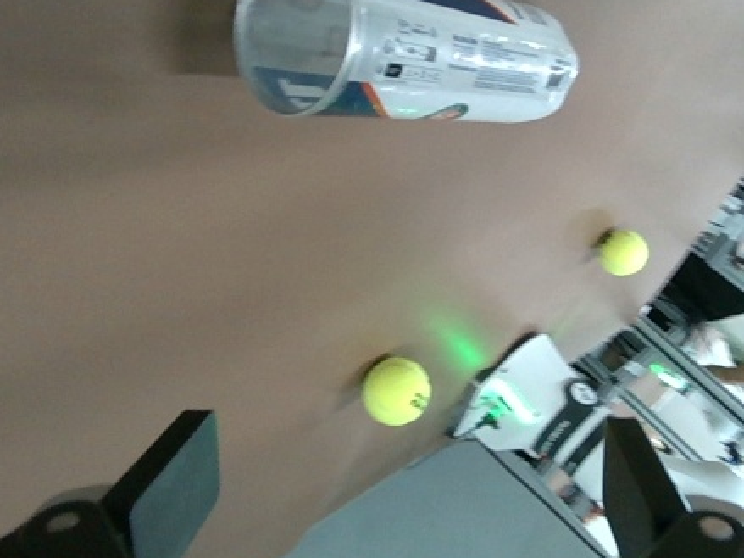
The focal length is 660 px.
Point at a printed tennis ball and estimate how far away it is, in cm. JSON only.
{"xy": [397, 392], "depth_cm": 64.2}
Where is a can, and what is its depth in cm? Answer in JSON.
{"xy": [419, 68], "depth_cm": 30.3}
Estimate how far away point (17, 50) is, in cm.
24.5
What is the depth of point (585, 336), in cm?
134.2
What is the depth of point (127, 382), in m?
0.41
